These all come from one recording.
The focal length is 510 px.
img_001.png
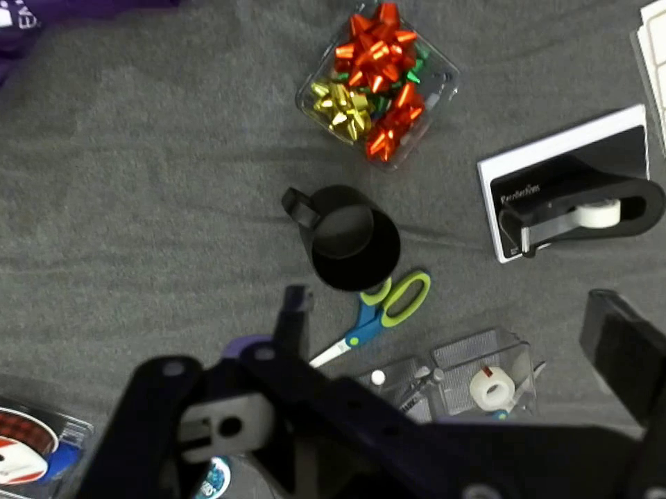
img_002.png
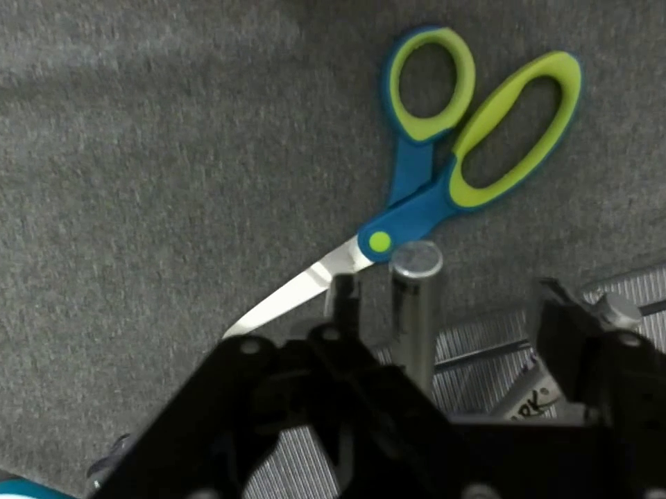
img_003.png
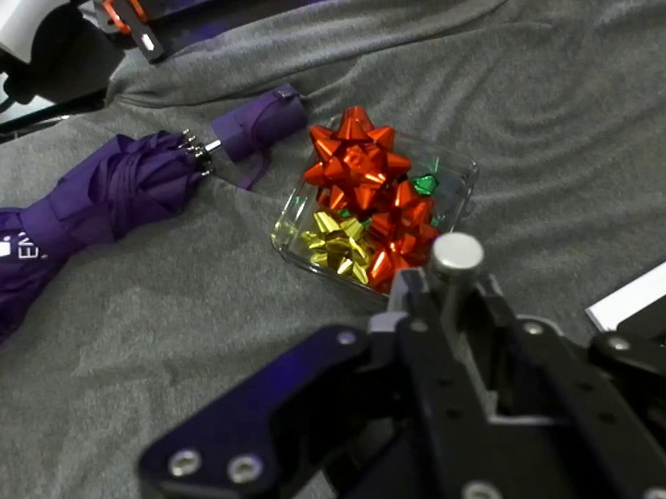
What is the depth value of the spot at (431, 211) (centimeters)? 29.8
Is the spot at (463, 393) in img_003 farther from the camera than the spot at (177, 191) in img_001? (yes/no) No.
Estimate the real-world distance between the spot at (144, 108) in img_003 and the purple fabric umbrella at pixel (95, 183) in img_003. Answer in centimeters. 11.1
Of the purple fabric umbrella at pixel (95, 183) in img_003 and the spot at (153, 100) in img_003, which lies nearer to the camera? purple fabric umbrella at pixel (95, 183) in img_003
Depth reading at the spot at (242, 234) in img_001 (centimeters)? 53.5
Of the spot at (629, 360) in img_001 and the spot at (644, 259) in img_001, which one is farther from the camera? spot at (644, 259) in img_001
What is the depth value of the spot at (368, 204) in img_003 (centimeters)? 31.1
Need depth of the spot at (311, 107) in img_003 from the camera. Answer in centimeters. 44.6
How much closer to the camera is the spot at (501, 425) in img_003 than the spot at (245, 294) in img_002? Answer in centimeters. 16.4
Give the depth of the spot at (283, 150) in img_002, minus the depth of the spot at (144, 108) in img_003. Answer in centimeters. -23.1
